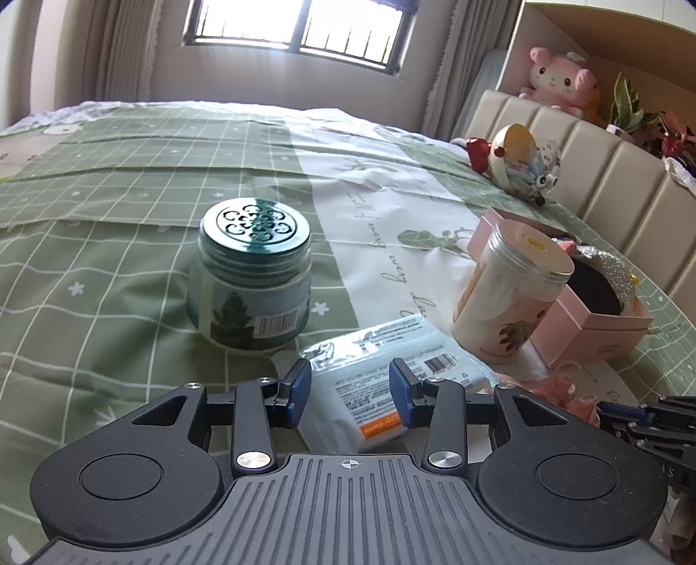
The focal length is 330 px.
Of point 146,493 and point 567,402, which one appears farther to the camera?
point 567,402

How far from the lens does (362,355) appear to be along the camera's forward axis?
0.20 m

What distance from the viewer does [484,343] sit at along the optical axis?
24.5cm

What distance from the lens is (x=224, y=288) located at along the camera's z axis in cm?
16.6

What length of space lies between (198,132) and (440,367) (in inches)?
25.48

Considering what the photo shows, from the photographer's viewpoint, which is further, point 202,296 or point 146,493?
point 202,296

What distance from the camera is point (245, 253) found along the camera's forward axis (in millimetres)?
160

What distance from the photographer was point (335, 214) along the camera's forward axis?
393 millimetres

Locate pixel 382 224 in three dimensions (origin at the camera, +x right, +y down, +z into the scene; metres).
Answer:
(0.041, -0.080, 0.405)

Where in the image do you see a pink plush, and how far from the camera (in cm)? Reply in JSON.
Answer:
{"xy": [559, 81], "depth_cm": 99.9}

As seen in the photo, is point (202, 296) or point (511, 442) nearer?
point (511, 442)

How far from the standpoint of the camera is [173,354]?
0.18 m

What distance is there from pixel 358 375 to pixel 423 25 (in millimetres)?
2296

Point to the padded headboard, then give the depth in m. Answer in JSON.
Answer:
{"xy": [609, 174], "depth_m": 0.694}

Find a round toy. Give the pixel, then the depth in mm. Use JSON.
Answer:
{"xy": [522, 161], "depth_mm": 765}

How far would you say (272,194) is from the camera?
38.5cm

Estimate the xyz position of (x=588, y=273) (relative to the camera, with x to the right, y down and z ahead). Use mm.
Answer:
(292, -17, 321)

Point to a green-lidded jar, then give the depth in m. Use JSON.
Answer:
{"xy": [250, 278], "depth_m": 0.166}

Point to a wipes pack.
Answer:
(383, 361)

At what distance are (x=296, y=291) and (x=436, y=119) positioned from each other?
84.31 inches

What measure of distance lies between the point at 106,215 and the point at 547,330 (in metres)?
0.46

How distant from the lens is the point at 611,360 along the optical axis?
0.29m
